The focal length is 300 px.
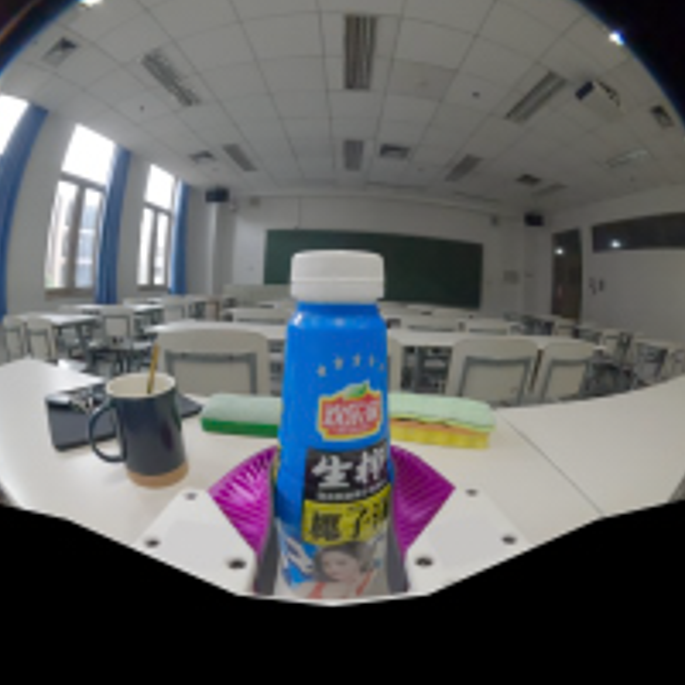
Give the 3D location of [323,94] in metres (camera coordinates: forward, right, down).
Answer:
(2.263, -0.167, -2.533)

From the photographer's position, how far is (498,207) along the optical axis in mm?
5297

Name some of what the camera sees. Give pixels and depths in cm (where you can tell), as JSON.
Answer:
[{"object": "dark mug", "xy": [145, 422], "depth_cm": 21.9}, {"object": "white desk", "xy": [583, 460]}, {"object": "plastic bottle", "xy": [337, 416], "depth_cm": 9.8}]

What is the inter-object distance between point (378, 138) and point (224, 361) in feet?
11.905

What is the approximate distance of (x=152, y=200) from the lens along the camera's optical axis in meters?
4.037

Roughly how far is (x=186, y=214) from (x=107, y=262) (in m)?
2.270

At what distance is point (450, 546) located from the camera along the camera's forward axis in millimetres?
68

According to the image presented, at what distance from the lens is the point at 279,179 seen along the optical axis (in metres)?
4.881

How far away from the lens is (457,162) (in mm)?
3659

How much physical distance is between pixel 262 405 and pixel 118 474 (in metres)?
0.218

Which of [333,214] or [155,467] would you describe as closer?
[155,467]

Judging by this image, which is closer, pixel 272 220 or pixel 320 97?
pixel 320 97

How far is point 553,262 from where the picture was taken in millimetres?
5045

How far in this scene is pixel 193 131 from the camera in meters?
2.777

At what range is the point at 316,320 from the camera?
0.099 metres

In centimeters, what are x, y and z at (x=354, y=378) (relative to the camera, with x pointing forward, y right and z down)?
(9.8, 0.4, 1.2)

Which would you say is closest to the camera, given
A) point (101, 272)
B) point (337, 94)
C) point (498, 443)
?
point (498, 443)

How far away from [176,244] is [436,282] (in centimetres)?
504.1
